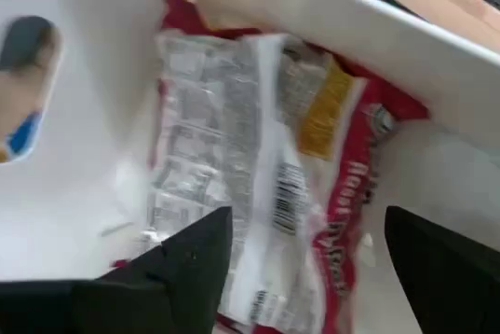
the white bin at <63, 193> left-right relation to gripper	left
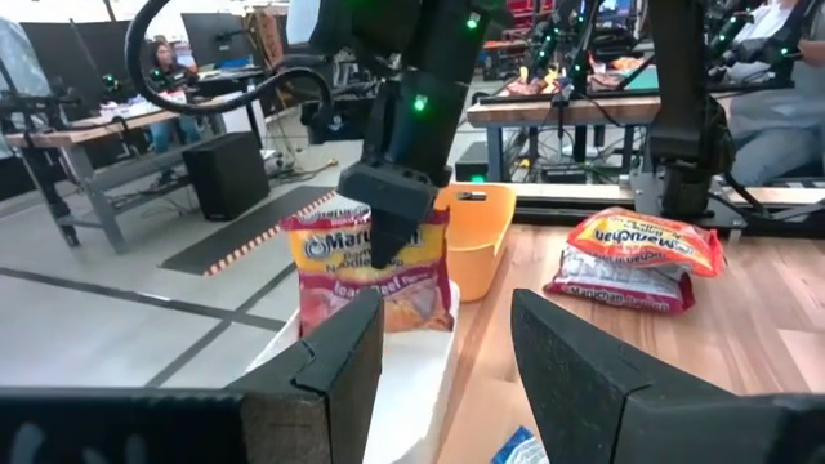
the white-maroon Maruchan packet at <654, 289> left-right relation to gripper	right
